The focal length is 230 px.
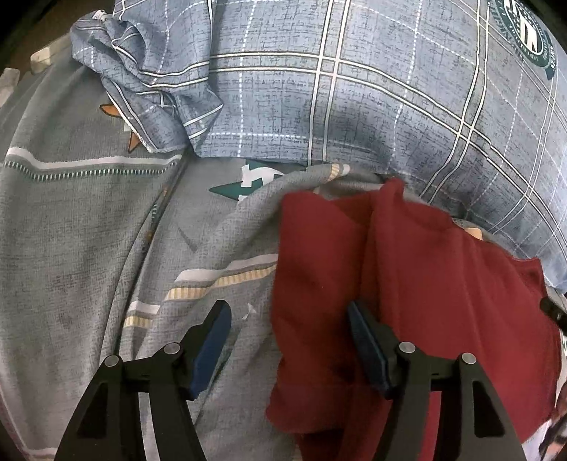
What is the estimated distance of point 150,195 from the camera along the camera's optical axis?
0.666ft

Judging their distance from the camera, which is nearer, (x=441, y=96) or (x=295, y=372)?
(x=295, y=372)

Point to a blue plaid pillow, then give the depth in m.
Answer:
(359, 93), 0.207 m

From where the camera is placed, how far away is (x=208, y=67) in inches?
7.92

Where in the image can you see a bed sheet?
[77, 229]

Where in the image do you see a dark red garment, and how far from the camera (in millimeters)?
(414, 288), 116 millimeters

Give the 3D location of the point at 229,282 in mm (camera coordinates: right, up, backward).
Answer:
(-40, -38, -162)

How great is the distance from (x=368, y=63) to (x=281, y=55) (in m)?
0.09

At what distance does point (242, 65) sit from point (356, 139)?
0.16 m

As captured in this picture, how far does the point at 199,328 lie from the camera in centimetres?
8.8

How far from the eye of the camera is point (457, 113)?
187 millimetres

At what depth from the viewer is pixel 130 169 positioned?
0.19 metres

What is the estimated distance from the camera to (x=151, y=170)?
21.3cm

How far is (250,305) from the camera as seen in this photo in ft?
0.52

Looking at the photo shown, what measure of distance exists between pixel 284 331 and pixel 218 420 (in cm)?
7.2

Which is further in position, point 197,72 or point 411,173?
point 411,173

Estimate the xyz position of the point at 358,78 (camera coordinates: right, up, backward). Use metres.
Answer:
(0.079, 0.165, -0.197)

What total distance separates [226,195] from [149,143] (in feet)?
0.36

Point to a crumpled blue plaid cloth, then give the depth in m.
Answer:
[154,79], 0.192 m

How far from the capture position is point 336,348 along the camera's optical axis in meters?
0.11

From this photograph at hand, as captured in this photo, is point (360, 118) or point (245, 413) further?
point (360, 118)
